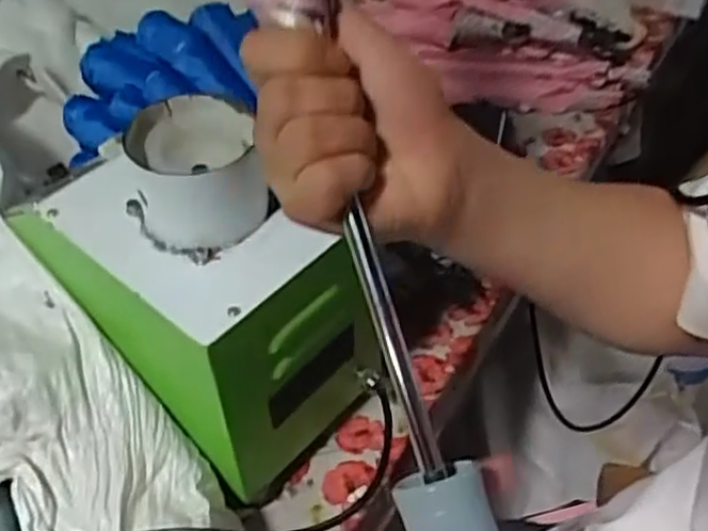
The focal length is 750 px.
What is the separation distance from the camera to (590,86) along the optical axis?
0.932 m

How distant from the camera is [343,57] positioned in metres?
0.314

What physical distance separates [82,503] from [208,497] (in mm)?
90

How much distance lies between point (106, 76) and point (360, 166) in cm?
55.5

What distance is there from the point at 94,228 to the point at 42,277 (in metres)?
0.122

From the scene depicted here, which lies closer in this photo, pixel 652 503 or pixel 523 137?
pixel 652 503

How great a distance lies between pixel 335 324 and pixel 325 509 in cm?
16.6

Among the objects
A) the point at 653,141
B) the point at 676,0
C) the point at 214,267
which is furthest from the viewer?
the point at 653,141

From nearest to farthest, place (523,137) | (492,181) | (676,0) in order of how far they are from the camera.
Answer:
(492,181) → (523,137) → (676,0)

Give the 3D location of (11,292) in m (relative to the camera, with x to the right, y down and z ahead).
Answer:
(-0.283, 0.022, 0.612)

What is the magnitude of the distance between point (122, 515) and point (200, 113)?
285 mm

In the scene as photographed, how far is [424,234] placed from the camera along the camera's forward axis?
1.135 feet

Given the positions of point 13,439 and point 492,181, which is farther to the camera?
point 13,439

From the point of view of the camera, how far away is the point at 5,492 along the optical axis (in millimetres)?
552

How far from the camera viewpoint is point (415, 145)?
0.328m

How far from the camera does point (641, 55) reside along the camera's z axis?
3.355ft

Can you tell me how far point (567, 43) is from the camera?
920 millimetres

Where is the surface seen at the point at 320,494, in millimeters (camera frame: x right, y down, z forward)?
(-28, 191, 627)

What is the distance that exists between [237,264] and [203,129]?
0.102m

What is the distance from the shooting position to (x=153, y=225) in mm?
498

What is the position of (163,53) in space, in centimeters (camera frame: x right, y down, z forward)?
(-19.4, -21.6, 76.0)

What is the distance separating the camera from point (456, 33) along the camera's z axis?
95.6cm
